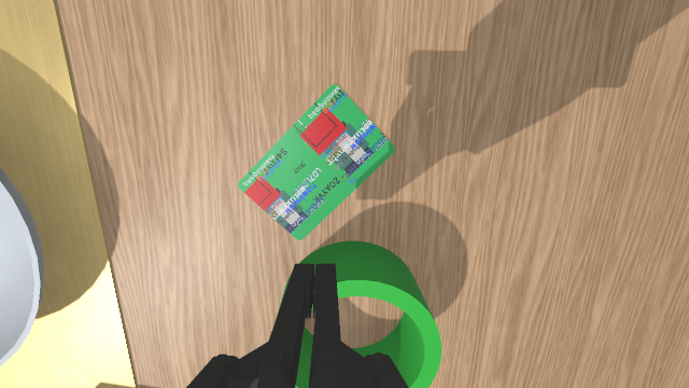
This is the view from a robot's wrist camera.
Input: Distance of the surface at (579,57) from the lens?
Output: Approx. 17 centimetres.
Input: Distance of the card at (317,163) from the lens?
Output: Approx. 18 centimetres.
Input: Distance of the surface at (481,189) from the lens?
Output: Approx. 19 centimetres.
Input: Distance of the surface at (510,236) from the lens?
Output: Approx. 20 centimetres.
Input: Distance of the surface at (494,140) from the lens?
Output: Approx. 18 centimetres.
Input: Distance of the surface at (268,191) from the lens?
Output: Approx. 19 centimetres.
